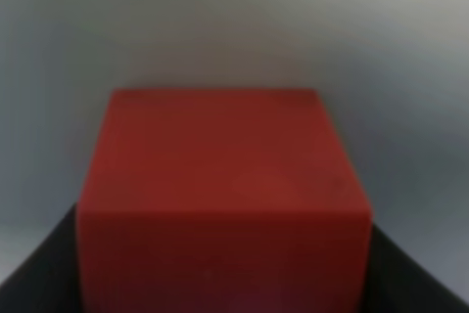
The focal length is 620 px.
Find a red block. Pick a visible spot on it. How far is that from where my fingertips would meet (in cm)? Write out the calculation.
Where the fingertips would meet: pixel (217, 225), depth ≈ 12.4 cm
Red block: pixel (223, 206), depth ≈ 8.7 cm
Forward = object depth − fingertip depth = 8.7 − 12.4 = -3.7 cm
Right of the fingertips ≈ 0.0 cm
Down from the fingertips ≈ -1.2 cm
Total distance = √(forward² + right² + down²) = √((-3.7)² + 0.0² + (-1.2)²) = 3.9 cm
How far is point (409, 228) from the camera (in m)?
0.137
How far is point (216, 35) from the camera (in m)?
0.123
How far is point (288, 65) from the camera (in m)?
0.125
